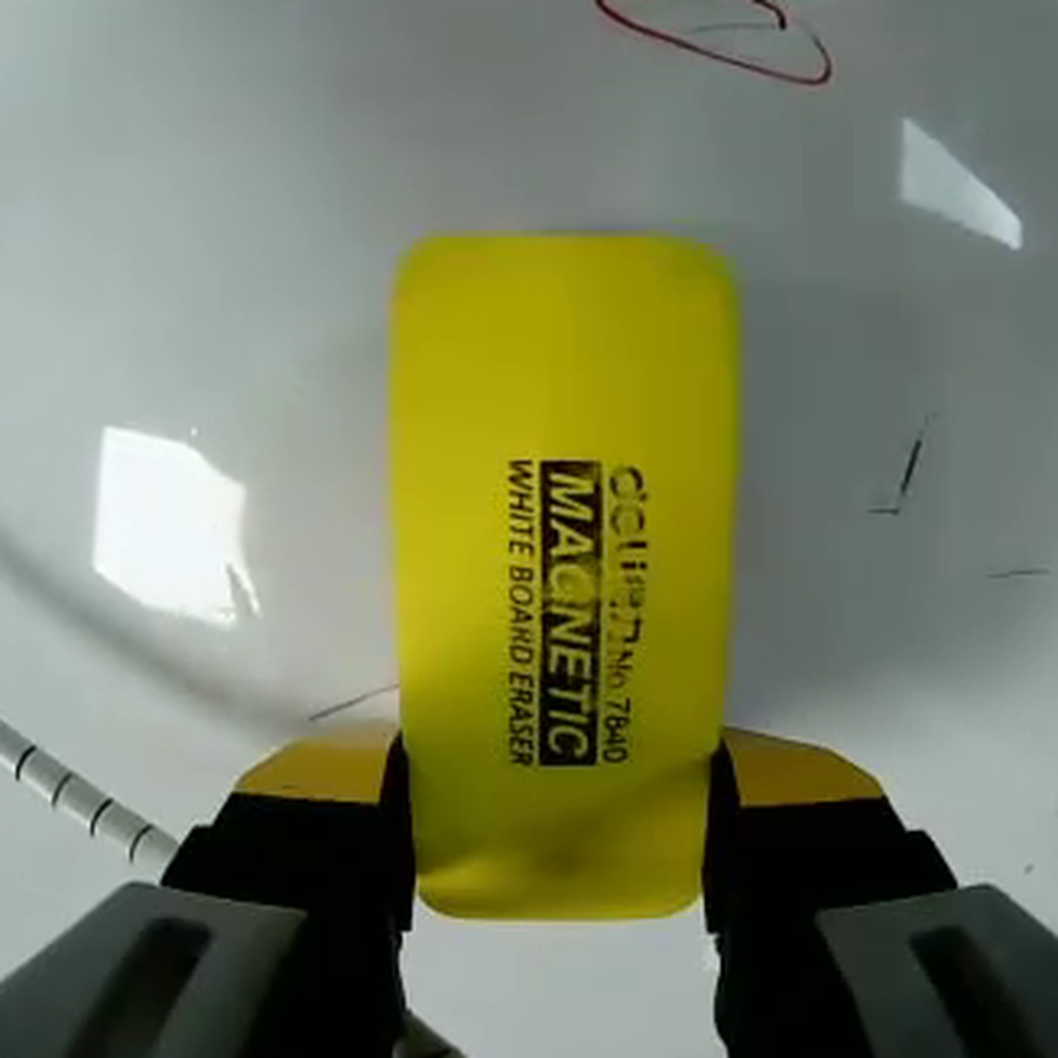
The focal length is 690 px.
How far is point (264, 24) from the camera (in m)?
0.123
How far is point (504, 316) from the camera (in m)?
0.087
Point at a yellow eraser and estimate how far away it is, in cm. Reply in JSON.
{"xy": [559, 361], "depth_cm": 8.7}
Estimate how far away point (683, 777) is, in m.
0.088
